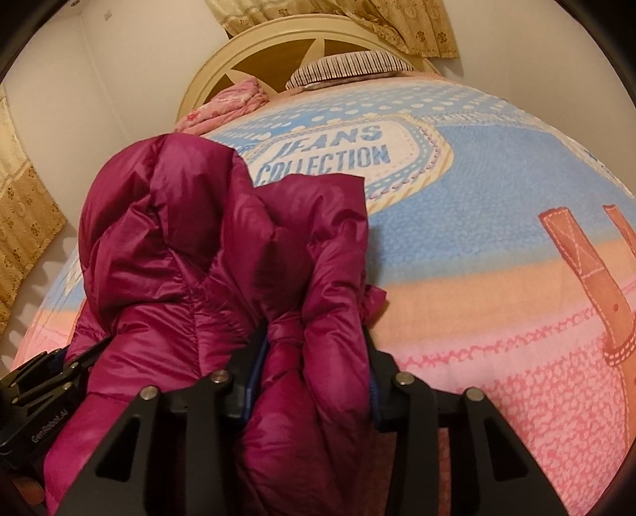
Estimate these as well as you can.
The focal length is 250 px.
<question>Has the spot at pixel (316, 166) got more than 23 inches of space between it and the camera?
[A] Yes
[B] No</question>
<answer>B</answer>
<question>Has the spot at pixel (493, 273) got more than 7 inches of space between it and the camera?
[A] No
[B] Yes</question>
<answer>A</answer>
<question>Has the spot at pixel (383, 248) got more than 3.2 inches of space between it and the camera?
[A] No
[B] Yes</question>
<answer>B</answer>
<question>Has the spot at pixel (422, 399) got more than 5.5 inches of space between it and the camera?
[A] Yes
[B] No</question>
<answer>B</answer>
